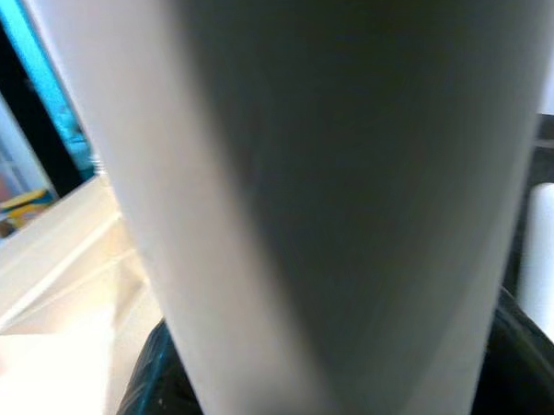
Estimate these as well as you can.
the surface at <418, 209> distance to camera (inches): 1.9
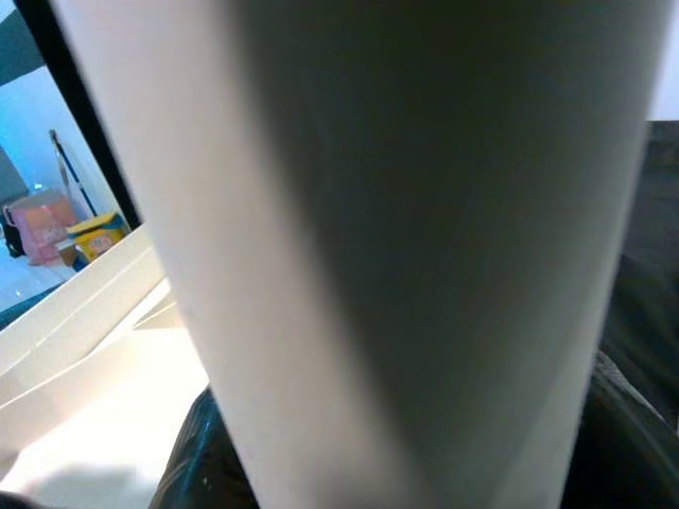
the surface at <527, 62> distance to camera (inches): 1.7
